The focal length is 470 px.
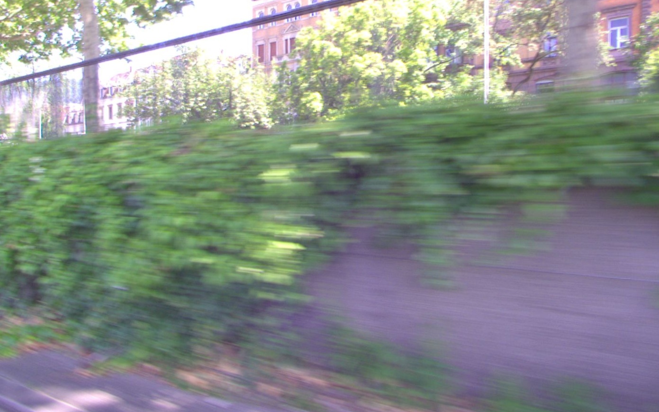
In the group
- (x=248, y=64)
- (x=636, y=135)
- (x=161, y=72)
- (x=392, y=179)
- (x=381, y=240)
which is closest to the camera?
(x=636, y=135)

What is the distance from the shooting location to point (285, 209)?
284 centimetres

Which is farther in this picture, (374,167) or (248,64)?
(248,64)

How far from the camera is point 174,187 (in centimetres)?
324

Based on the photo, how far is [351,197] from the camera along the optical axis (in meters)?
3.04

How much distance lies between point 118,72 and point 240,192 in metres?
2.37

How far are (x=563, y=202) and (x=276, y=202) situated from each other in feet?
5.48

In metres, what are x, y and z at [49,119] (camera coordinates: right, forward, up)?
(-3.21, 5.18, 0.95)

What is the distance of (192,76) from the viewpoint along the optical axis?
404 centimetres

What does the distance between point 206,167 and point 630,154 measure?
249 cm

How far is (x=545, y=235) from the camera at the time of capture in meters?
2.36

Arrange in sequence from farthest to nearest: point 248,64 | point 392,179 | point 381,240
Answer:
1. point 248,64
2. point 381,240
3. point 392,179

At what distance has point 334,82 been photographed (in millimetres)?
3391

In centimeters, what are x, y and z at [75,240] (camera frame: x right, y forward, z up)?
(-226, 406, -30)

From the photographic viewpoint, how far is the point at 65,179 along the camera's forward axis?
420cm

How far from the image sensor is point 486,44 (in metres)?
2.82

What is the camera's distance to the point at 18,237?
4213 mm

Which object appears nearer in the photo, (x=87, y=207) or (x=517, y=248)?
(x=517, y=248)

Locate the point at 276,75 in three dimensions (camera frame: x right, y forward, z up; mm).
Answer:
(-421, 3646, 995)

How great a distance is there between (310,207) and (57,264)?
245cm

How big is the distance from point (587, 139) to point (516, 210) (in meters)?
0.53

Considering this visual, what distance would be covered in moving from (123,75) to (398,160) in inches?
124

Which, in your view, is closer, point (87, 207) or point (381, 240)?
point (381, 240)
